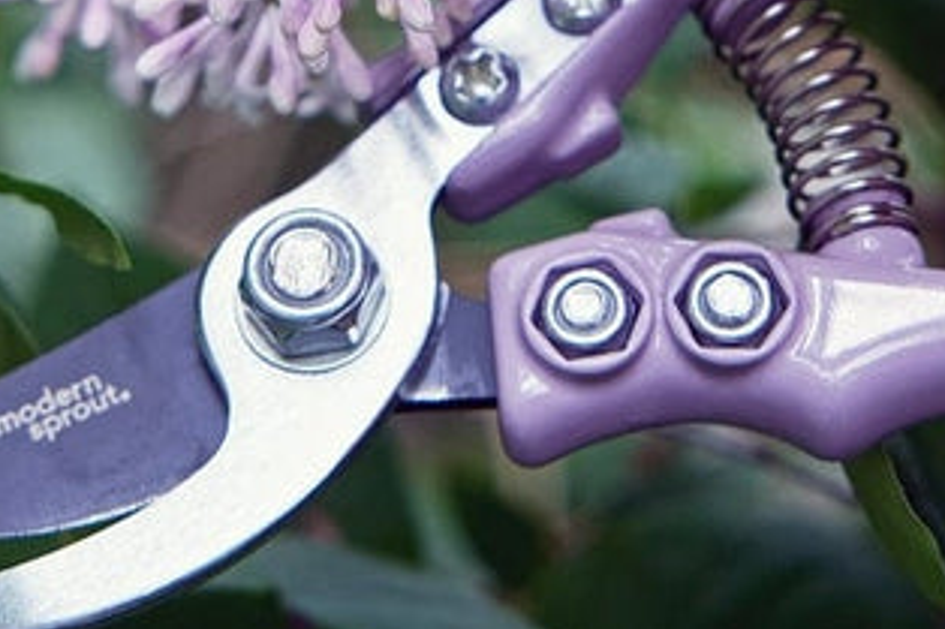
What's the z-distance of the purple handle at (793,332) from the camera?
Answer:
0.30 meters
Which lies at a shorter distance from the camera: pixel (693,612) or the pivot bolt at (311,287)?
Answer:
the pivot bolt at (311,287)
What's the depth to the curved blade at (248,452)?
Answer:
0.30 meters
Quick one: depth of the coiled spring at (811,97)?
Answer:
0.31 meters
Compute the depth of the pruning shears in camera coordinates.
Answer:
0.30 meters
Give me the range from the camera to pixel (392,323).
Answer:
0.31 meters
Estimate how far from the lens pixel (197,627) is.
Answer:
0.32 meters
